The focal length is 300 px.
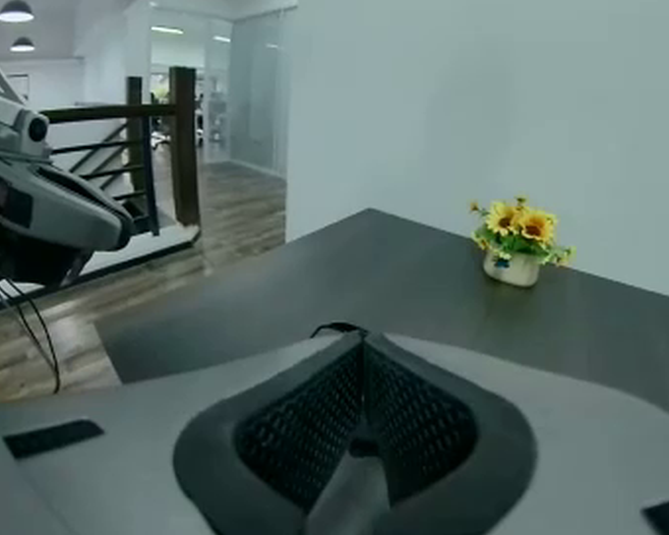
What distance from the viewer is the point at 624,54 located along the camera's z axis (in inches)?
13.94

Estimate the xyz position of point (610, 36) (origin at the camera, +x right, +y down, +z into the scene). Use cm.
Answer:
(60.8, -46.1, 35.4)

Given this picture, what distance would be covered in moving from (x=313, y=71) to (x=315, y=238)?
0.616m

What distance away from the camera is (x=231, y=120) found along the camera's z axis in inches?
155.08

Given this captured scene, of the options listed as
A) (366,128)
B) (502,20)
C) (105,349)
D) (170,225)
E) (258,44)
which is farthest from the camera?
(258,44)

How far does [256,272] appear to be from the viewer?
60.0 cm

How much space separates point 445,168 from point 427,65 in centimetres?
29.1

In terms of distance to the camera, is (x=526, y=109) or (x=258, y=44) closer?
(x=526, y=109)

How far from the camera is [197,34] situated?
3.175 metres

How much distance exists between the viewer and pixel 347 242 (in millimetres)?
732

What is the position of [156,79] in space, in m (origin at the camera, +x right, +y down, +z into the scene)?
(-2.465, -2.330, 3.146)

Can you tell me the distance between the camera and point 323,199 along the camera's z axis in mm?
1076

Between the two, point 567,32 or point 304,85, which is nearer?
point 567,32

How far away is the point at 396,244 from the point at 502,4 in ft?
2.191

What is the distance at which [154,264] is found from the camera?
1.875 metres

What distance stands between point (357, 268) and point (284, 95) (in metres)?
3.329

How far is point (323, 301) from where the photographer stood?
1.777 ft

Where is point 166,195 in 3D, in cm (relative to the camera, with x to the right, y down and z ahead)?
(-160.1, -60.4, 259.0)

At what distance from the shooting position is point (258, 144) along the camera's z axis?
375.2cm

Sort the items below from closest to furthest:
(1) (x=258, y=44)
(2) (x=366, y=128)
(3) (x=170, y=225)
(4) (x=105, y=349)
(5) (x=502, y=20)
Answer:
(4) (x=105, y=349) → (5) (x=502, y=20) → (2) (x=366, y=128) → (3) (x=170, y=225) → (1) (x=258, y=44)

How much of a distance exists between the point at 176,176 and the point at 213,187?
1.358 metres

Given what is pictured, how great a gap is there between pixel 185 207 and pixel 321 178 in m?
1.434

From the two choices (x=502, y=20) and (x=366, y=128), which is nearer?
(x=502, y=20)
